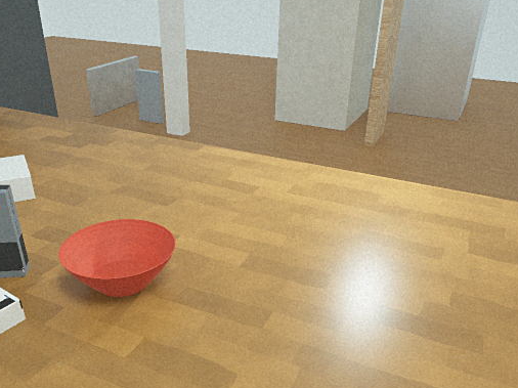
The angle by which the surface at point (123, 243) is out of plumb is 37 deg.
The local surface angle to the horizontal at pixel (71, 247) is 61 deg.
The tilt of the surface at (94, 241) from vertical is 34 deg.
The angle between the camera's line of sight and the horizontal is 25 deg.
